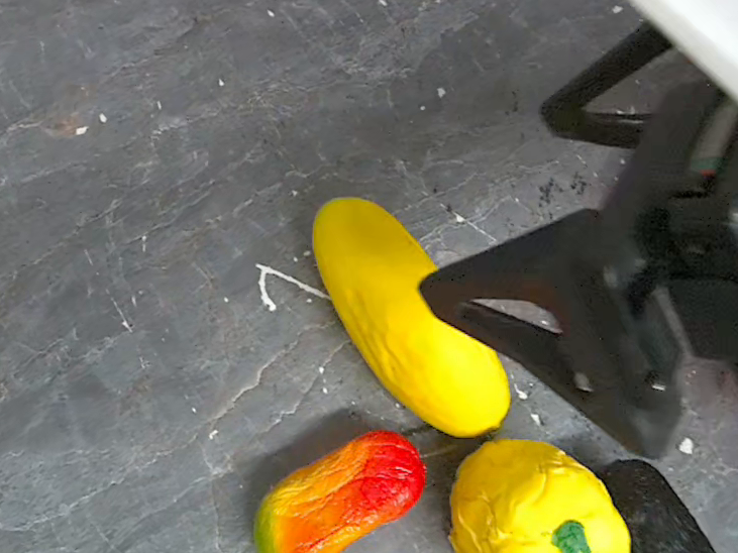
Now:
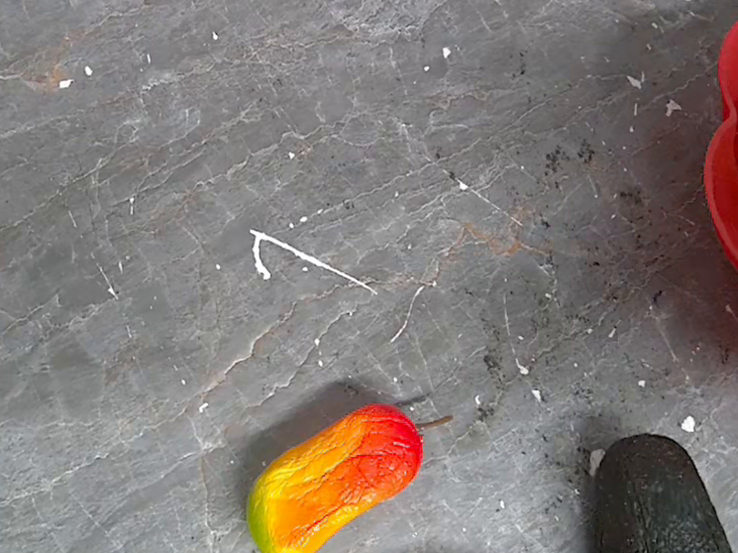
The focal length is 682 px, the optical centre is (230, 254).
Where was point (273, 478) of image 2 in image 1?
[278, 497]
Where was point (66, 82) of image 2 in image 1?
[82, 129]
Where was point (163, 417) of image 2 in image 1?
[174, 444]
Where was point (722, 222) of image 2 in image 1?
hidden
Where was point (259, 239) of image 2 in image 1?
[265, 273]
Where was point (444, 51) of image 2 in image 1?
[439, 92]
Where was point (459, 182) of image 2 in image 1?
[456, 214]
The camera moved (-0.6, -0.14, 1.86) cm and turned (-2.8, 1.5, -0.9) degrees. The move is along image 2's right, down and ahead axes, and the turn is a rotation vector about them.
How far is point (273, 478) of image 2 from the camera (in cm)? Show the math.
In image 1: (278, 497)
Lens distortion: small, but non-square pixels can throw off triangulation
Depth by eye ≈ 28.5 cm
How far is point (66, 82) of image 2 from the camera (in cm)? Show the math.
In image 1: (82, 129)
Lens distortion: small, but non-square pixels can throw off triangulation
Depth by eye ≈ 36.6 cm
